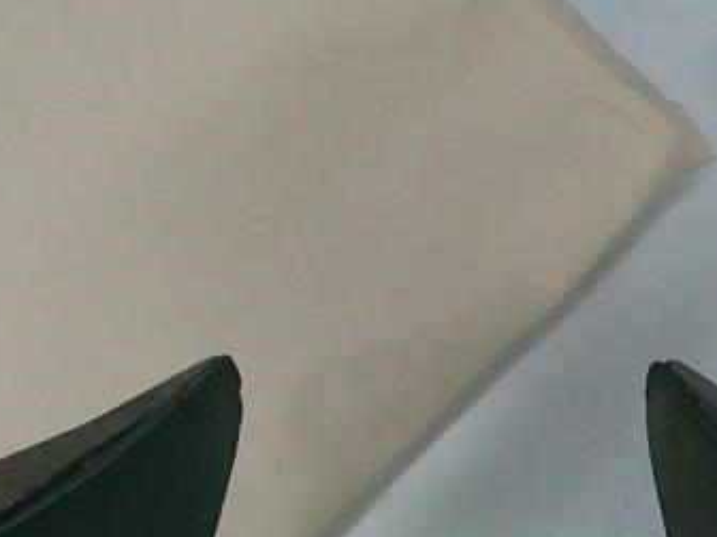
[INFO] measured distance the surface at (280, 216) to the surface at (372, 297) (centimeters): 5
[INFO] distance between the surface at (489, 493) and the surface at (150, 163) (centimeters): 20
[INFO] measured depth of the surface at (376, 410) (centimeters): 31
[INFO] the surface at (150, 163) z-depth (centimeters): 34
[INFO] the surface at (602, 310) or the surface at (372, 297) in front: surface at (372, 297)
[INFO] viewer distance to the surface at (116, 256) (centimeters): 33
